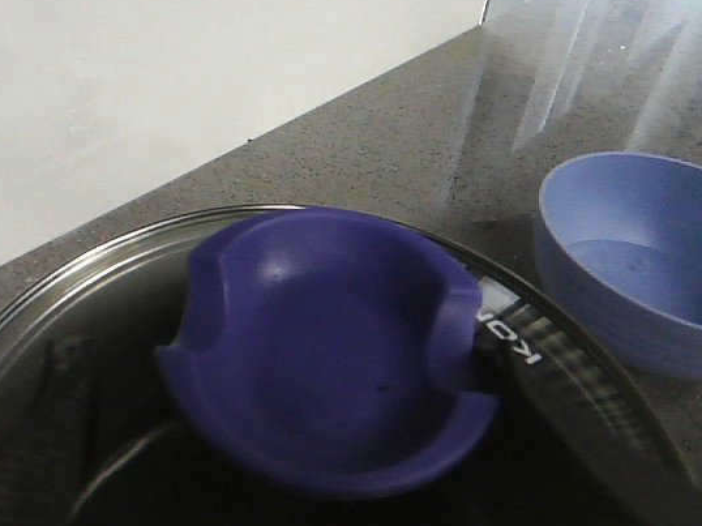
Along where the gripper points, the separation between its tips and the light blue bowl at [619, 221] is 0.26 meters.
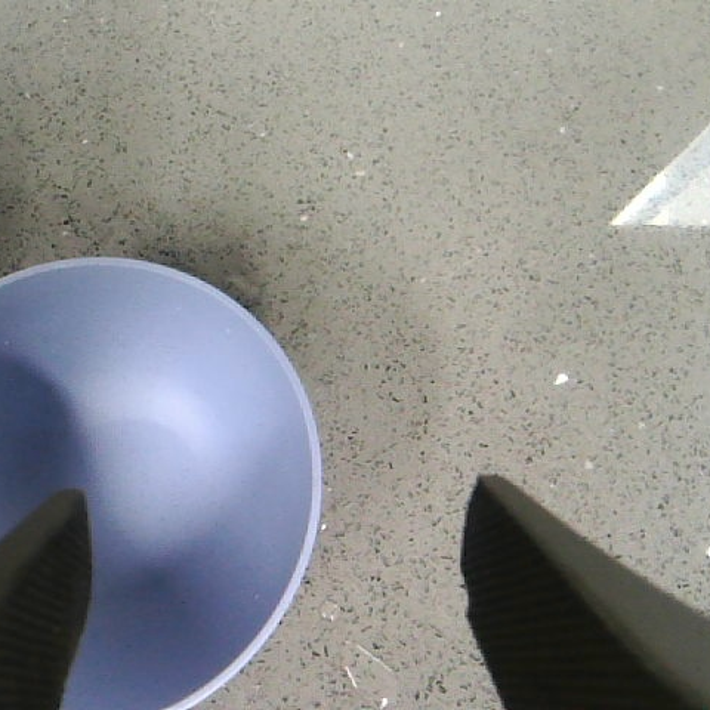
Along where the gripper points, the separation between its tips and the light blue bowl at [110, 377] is 0.16 meters.
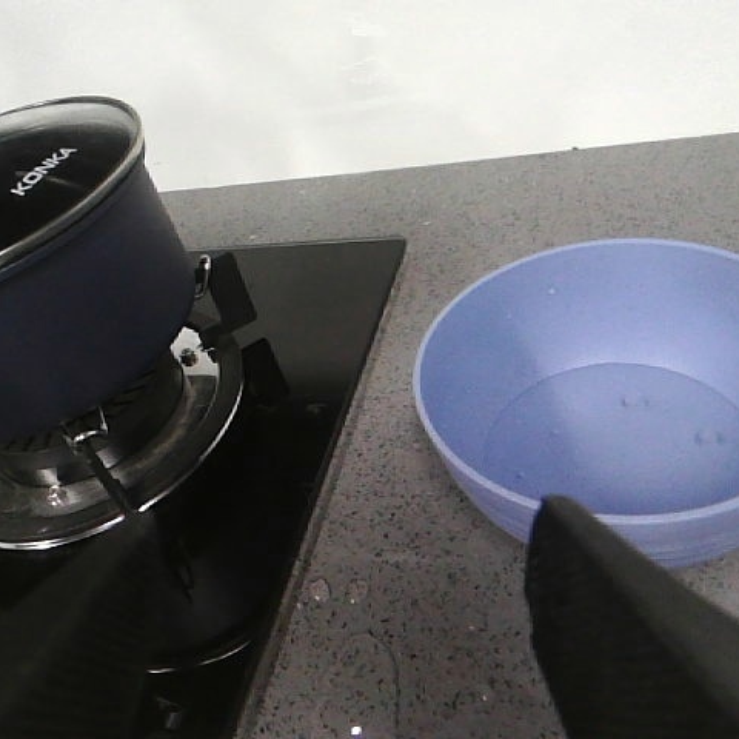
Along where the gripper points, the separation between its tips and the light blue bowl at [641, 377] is 0.21 meters.
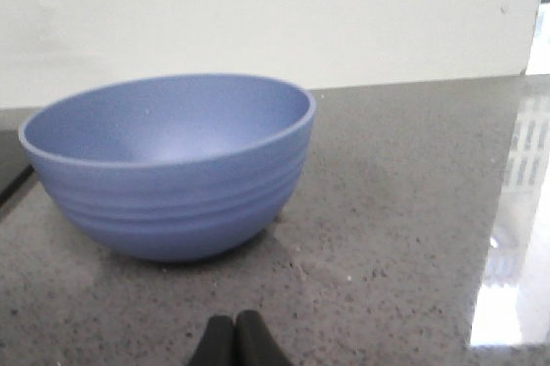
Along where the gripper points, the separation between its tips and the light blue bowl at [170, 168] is 0.08 meters.
